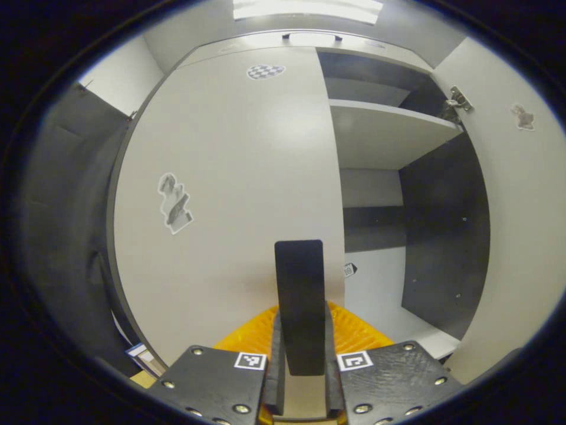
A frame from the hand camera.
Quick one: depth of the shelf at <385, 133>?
about 252 millimetres

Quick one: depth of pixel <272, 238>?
about 153 millimetres

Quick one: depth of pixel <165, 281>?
about 154 millimetres

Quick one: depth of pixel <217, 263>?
about 153 millimetres

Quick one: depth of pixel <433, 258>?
about 288 millimetres

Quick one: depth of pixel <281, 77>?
about 179 millimetres

